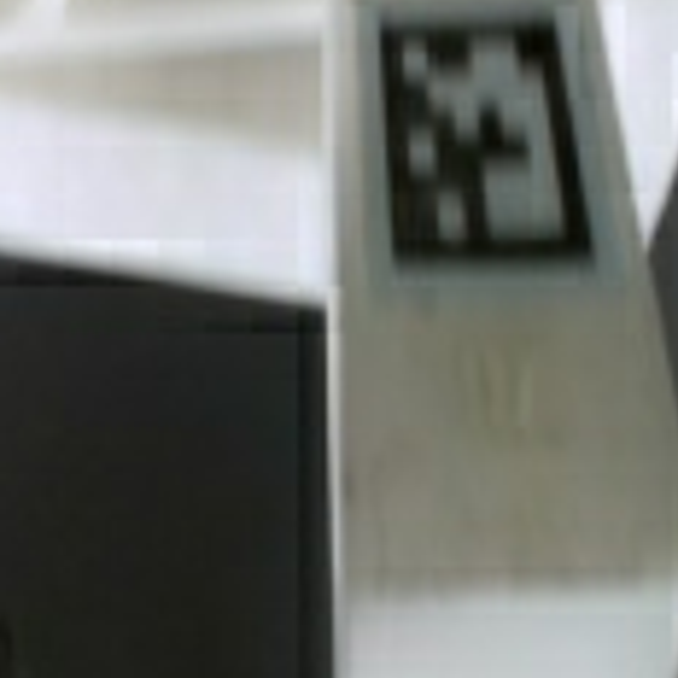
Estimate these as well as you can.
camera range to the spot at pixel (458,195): 3.7 in
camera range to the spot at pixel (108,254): 6.7 in
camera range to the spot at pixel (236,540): 10.2 in
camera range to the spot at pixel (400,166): 3.8 in
